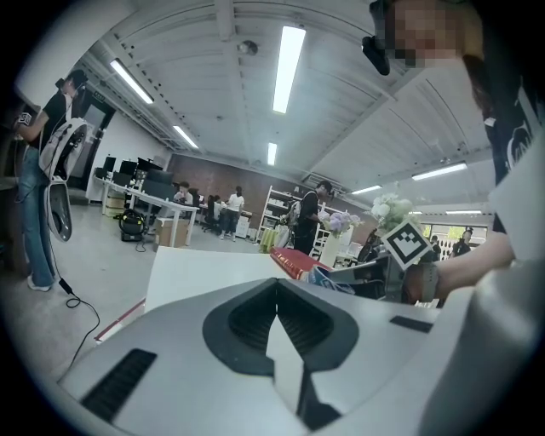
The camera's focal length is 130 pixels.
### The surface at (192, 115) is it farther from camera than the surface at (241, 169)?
No.

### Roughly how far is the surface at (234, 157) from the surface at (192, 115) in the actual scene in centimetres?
208 cm.

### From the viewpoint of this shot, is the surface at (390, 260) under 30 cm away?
Yes.

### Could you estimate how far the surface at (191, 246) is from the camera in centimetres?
224 cm.

